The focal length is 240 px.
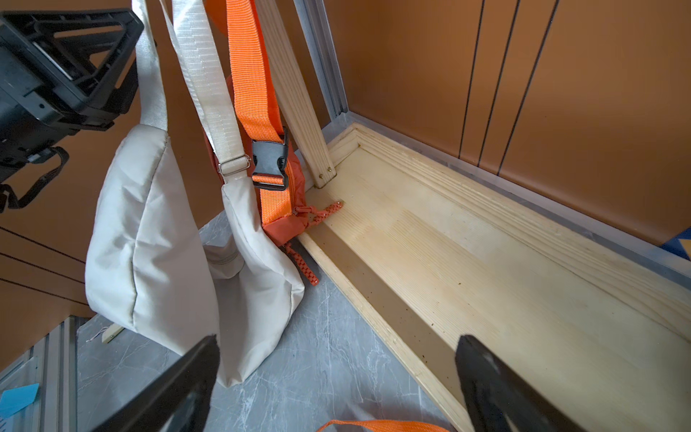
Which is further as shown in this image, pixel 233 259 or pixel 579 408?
pixel 233 259

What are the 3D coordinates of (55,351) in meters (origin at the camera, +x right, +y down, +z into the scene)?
(-0.523, 0.243, 0.448)

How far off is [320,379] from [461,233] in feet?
0.891

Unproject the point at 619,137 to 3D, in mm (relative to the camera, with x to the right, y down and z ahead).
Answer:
(315, -76, 270)

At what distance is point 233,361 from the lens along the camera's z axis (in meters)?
0.329

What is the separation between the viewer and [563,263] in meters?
0.298

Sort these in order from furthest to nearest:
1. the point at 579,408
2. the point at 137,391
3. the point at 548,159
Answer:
the point at 137,391, the point at 548,159, the point at 579,408

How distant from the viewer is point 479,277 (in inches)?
12.61

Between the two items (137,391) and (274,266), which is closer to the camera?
(274,266)

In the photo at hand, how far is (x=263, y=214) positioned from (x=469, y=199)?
29.4 centimetres

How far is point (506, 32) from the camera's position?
0.285 m

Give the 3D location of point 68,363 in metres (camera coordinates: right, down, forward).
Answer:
(-0.474, 0.250, 0.425)

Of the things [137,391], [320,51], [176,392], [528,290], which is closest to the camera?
[176,392]

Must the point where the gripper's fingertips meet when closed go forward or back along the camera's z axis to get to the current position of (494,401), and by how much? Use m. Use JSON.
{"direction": "back", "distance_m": 0.020}

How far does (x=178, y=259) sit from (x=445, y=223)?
0.357m

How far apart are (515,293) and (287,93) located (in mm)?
388

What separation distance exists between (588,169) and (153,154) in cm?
51.8

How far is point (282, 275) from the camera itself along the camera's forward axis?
328 millimetres

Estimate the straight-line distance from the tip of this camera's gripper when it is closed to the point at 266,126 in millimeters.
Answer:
201

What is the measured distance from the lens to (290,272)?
0.332 meters

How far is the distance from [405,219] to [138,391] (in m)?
0.481

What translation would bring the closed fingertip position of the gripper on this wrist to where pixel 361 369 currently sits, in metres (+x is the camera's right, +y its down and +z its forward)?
(0.029, 0.136, 0.209)

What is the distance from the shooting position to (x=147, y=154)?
0.245 metres

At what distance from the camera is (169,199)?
0.256 m

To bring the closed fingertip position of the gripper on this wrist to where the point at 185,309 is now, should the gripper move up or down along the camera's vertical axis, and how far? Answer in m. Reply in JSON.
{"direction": "down", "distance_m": 0.046}

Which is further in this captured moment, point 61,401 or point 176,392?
point 61,401

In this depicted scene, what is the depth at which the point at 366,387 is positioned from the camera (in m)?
0.292
